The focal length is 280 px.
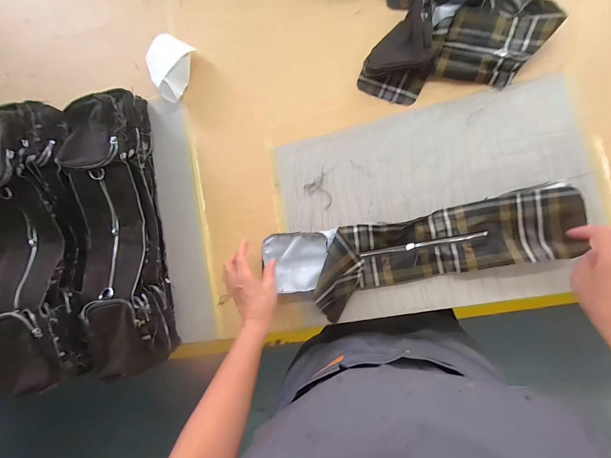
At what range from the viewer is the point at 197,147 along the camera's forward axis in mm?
603

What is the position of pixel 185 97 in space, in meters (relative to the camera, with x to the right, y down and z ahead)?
(-0.255, -0.280, 0.603)

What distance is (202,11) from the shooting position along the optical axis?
23.47 inches

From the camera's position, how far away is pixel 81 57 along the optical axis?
663 millimetres

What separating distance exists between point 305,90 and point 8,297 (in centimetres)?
64.5

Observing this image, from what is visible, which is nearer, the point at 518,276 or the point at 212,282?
the point at 518,276

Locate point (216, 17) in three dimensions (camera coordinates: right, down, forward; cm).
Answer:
(-18.6, -44.0, 58.9)

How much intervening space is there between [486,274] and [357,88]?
16.02 inches

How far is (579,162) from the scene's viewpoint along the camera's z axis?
461 millimetres

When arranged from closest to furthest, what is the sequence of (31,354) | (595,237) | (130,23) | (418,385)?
1. (418,385)
2. (595,237)
3. (31,354)
4. (130,23)

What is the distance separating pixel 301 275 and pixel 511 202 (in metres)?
0.372

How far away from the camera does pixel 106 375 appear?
48.0 centimetres

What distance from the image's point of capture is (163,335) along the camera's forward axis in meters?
0.502

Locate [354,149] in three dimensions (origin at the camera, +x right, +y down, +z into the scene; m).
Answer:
(0.094, -0.152, 0.540)

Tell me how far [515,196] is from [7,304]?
2.838 ft

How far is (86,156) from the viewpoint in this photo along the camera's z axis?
0.516m

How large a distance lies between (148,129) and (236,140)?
0.652 ft

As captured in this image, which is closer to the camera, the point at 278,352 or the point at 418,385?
the point at 418,385

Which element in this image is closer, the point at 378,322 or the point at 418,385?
the point at 418,385

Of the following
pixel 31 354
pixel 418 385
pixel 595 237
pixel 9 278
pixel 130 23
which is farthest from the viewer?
pixel 130 23

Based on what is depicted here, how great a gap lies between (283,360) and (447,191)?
0.535 metres

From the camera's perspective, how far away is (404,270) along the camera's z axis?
0.507 metres

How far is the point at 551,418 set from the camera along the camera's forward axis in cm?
20.3
